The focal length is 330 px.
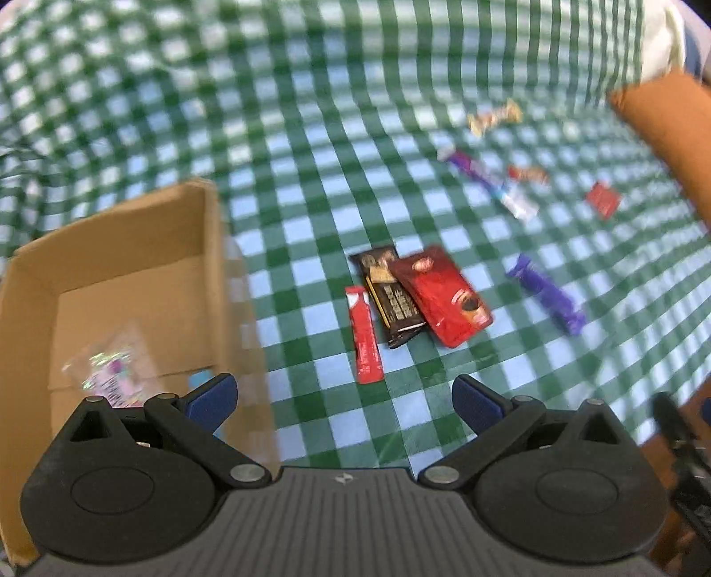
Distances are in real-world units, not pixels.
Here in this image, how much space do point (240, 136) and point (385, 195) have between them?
0.250m

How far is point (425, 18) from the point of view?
15.10 inches

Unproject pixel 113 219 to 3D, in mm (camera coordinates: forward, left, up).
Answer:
(250, 221, 73)

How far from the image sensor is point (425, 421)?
284mm

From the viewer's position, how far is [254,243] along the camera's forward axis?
1.242ft

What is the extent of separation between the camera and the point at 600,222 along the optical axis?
38.2cm

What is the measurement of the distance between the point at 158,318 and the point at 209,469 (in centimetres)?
29.8

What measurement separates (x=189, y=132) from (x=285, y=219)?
0.848ft

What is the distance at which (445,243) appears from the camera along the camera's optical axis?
0.372 metres

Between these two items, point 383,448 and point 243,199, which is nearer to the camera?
point 383,448

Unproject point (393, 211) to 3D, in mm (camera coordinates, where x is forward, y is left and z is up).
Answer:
(392, -58, 105)

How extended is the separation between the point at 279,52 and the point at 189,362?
1.470ft

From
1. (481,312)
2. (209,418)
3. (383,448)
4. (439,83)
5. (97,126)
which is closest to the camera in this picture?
(209,418)

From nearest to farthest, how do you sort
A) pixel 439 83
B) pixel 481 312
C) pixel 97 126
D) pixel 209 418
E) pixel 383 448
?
1. pixel 209 418
2. pixel 383 448
3. pixel 481 312
4. pixel 97 126
5. pixel 439 83

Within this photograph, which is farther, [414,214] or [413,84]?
[413,84]

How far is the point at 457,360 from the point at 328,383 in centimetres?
12.8

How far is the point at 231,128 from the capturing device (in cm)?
45.1

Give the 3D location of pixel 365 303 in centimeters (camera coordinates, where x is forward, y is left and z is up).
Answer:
(34.0, -1.9, -0.7)

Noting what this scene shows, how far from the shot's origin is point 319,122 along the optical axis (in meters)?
0.461

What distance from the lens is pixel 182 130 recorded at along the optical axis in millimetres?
441

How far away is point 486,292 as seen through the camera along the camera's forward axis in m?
0.343

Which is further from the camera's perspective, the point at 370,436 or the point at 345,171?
the point at 345,171

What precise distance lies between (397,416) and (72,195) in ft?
2.051
